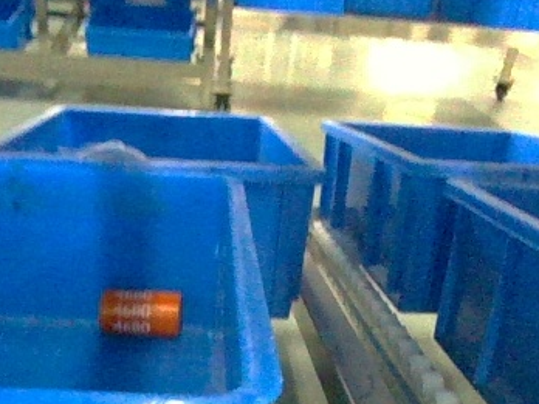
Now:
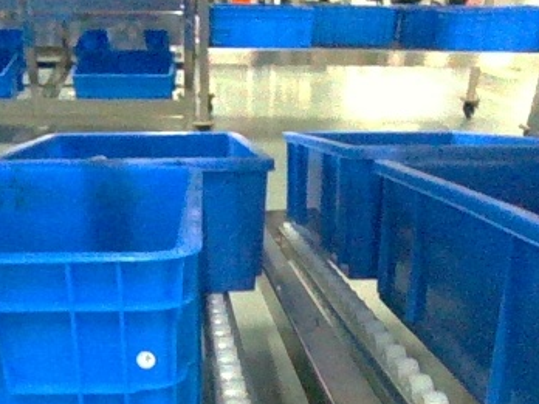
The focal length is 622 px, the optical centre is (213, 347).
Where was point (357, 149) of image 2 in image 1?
[424, 163]
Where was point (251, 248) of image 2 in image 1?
[290, 274]
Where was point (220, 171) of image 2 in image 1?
[262, 182]
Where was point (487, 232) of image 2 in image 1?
out of view
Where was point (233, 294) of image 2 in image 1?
hidden
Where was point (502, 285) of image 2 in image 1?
out of view
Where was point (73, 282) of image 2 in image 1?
out of view
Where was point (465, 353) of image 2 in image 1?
out of view
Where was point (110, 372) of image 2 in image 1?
out of view
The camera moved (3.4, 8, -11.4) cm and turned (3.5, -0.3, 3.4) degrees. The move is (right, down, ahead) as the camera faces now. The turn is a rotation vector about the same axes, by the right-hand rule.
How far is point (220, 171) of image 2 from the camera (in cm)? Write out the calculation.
In image 1: (262, 182)
Lens distortion: small
Corrected for the turn = (262, 182) rotated by (-3.5, 0.3, -3.4) degrees = (256, 219)
Shift in y = 219 - 171 = 48 px
Pixels from centre = 219 - 347 = -128 px
Depth = (focal length · move down - pixels from centre · move ahead) / shift = (622 · 8 - (-128) · (-11.4)) / 48 = (4976 - 1459.2) / 48 = 3516.8 / 48 = 73.3 cm
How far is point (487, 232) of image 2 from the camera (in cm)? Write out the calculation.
In image 1: out of view, so can't triangulate
Estimated depth ≈ 48.8 cm
